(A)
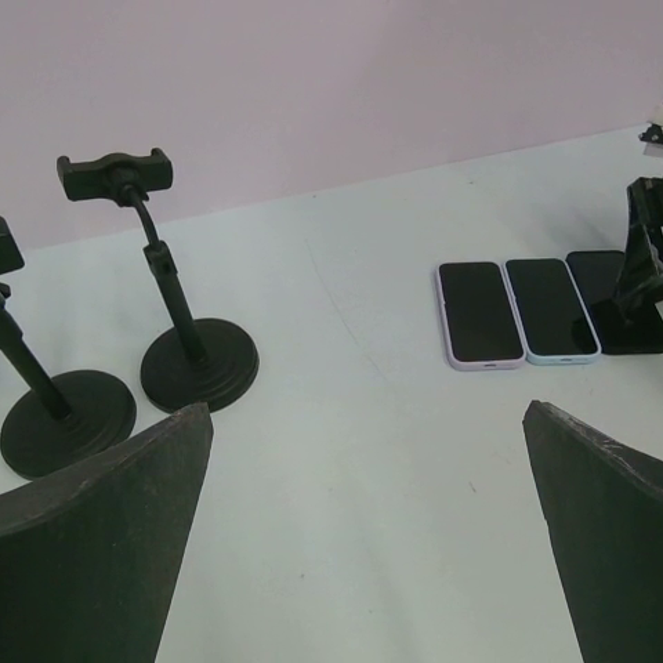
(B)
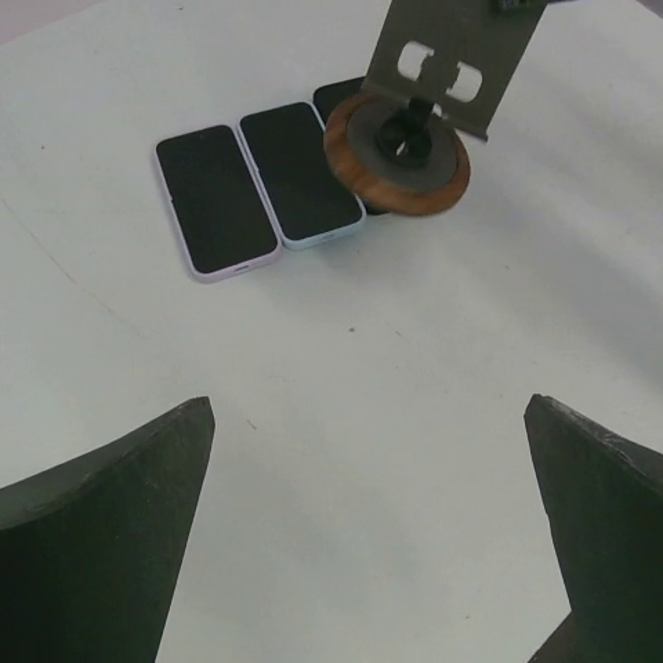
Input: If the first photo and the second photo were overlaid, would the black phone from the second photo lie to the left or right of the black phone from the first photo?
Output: left
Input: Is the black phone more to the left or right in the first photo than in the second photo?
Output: right
